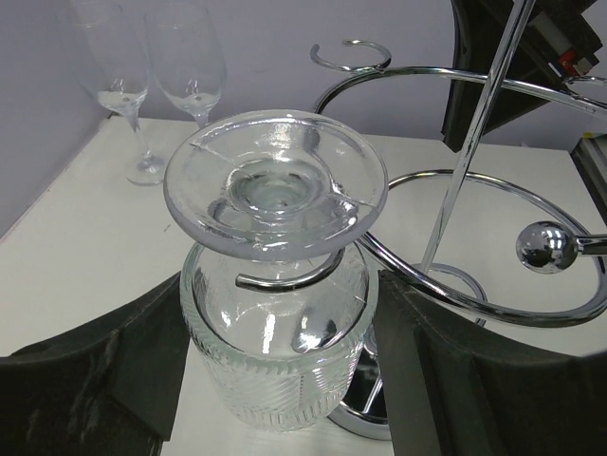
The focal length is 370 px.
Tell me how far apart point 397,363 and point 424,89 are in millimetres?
520

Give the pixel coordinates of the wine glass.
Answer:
(276, 181)

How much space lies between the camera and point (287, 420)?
0.130 m

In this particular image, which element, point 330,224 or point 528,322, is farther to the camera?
point 528,322

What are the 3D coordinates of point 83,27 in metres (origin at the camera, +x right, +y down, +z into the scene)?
(-0.213, -0.197, 0.352)

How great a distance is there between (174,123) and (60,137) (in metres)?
0.159

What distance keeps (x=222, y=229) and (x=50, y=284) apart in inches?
15.51

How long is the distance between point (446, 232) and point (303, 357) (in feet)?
1.208

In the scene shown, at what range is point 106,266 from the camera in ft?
1.320

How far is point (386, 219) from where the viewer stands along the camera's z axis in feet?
1.464

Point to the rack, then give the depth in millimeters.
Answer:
(457,181), 169 millimeters

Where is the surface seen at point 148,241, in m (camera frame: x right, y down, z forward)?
(-0.181, 0.011, 0.425)

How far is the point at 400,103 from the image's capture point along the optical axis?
0.557 m

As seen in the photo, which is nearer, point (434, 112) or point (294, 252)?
point (294, 252)

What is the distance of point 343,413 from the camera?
0.956 ft

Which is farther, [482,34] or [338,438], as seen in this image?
[338,438]

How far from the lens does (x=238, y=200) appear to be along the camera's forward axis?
9.6 cm

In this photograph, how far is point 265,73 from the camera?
1.813 feet

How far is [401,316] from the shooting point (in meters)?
0.102
